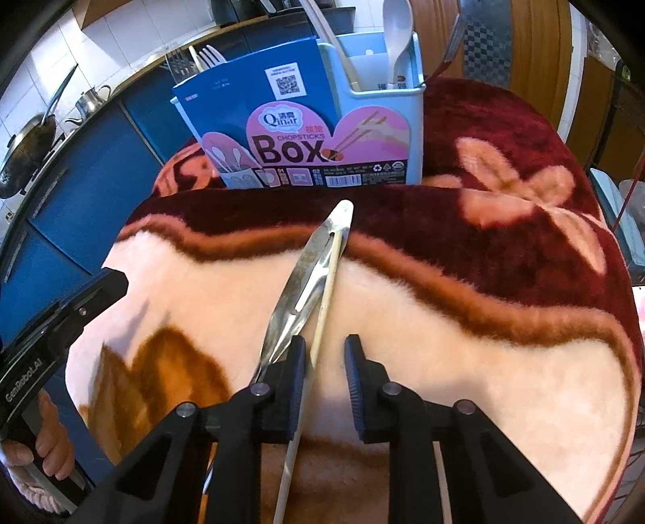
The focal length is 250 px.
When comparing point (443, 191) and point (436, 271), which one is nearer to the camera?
point (436, 271)

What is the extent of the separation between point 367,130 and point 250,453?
6.63 inches

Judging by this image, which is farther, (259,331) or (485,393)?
(259,331)

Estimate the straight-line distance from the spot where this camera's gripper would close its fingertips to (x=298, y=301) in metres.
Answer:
0.030

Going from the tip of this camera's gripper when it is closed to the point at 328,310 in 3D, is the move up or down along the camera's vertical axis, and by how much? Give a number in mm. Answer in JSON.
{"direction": "up", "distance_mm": 20}

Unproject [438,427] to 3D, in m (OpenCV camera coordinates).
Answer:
(0.037, 0.048, 0.063)

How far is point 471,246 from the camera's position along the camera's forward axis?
131mm

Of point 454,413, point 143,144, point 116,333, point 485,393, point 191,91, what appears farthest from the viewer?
point 143,144

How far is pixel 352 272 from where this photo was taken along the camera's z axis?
5.56 inches

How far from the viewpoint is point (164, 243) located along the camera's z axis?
204mm

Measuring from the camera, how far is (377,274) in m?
0.137

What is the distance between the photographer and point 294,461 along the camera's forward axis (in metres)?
0.098

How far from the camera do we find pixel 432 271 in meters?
0.130

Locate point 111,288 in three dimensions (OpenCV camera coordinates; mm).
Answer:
(-130, 5, 110)

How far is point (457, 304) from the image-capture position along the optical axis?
0.386ft

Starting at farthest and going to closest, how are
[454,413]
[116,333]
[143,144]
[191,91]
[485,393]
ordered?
[143,144] → [116,333] → [191,91] → [485,393] → [454,413]

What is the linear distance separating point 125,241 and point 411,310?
32.7cm

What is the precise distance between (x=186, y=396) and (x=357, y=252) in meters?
0.143

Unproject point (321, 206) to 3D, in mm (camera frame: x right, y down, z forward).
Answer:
(-1, -53, 173)

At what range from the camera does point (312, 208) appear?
173mm

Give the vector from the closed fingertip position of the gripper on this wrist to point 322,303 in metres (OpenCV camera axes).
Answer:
(-0.001, -0.023, 0.005)

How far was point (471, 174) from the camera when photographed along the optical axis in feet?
0.589

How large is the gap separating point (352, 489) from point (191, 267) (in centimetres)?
18.6

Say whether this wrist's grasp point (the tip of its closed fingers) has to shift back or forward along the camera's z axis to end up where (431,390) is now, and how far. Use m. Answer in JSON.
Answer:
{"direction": "back", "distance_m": 0.028}

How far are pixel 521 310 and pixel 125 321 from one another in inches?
11.95

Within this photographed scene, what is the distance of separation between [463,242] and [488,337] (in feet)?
0.196

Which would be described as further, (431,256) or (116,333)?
(116,333)
